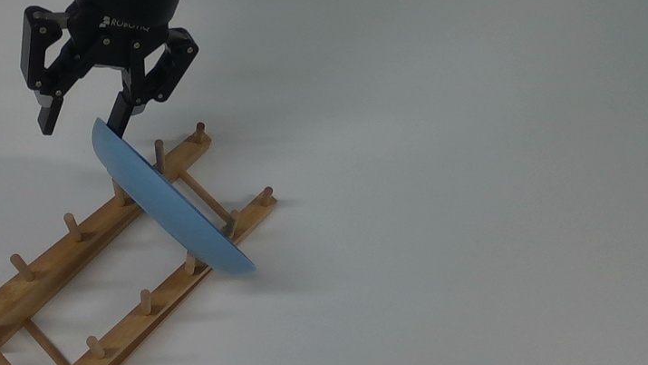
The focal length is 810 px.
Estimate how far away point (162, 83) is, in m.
0.658
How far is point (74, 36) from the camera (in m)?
0.602
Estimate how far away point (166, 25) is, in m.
0.628
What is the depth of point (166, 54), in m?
0.651
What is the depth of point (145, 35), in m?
0.624
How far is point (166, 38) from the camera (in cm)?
63.5
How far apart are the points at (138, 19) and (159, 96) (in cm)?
10.1
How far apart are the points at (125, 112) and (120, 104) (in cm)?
1.1
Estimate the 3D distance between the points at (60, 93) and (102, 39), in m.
0.058
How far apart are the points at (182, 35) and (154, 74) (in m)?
0.046
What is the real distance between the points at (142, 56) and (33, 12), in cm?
9.0
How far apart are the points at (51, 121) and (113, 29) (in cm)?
9.2
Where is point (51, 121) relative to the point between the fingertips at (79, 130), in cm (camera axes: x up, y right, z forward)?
0.9, -1.7, -3.1
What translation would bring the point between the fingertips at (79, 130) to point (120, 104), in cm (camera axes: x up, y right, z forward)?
2.1, 3.3, 0.3
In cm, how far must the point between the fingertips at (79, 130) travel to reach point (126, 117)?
4.1
